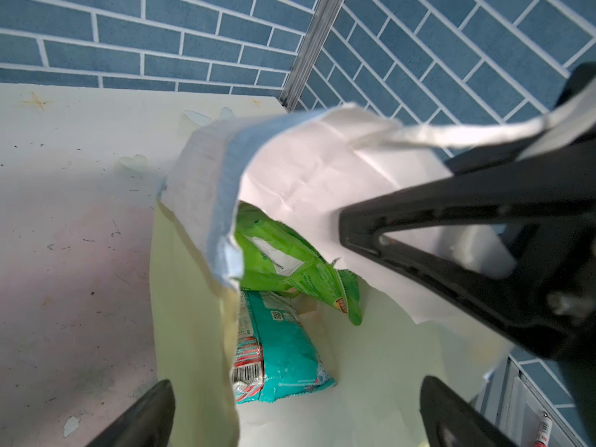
Which way is the teal packet, left or right of the gripper jaws? -> left
Left/right offset of the green bag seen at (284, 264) with respect to the end effector (cm)? -> 0.8 centimetres left
